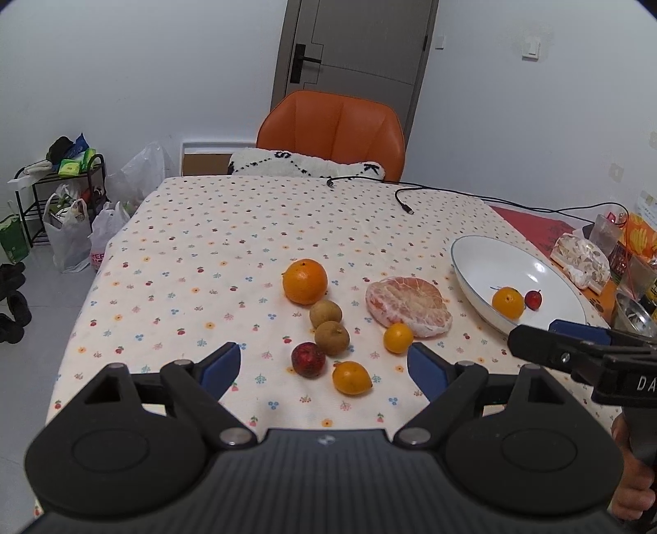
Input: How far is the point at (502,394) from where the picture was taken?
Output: Its depth is about 0.083 meters.
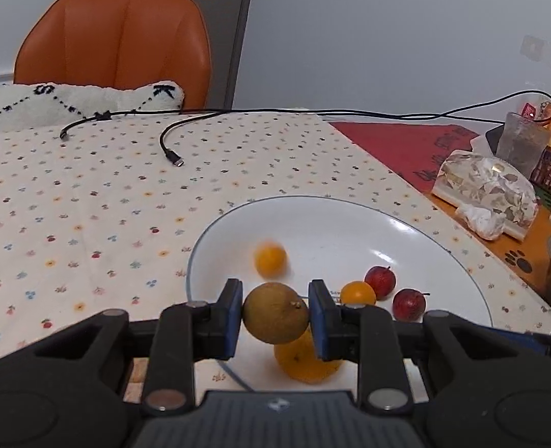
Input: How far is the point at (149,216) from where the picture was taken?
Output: Its depth is about 0.315 meters.
